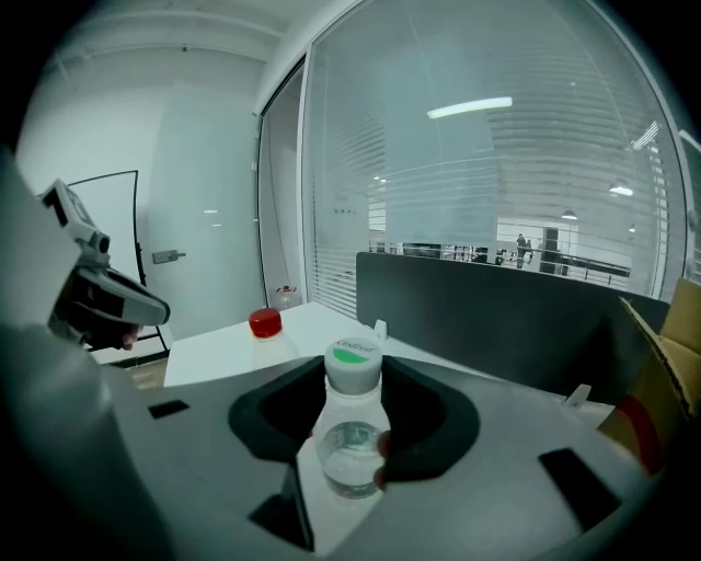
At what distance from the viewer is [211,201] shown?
105.2 centimetres

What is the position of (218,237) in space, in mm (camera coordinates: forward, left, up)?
(1151, 1133, 329)

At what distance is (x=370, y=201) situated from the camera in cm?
51.8

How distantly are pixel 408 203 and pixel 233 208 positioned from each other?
1487mm

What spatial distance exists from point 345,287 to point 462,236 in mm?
437

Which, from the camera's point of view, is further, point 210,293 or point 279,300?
point 279,300

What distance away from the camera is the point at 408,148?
39.0cm

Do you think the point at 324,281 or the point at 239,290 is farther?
the point at 239,290

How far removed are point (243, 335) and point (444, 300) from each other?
0.597 metres

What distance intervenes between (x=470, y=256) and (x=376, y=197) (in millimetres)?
332

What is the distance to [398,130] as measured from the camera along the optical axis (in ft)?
1.284

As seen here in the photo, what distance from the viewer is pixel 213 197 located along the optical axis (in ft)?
3.454

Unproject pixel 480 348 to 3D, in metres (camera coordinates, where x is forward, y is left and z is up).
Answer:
(0.296, -0.284, -0.163)

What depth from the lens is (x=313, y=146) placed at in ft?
2.131

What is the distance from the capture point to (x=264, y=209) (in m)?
1.588

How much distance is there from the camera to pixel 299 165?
2.289 ft

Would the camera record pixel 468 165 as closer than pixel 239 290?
Yes
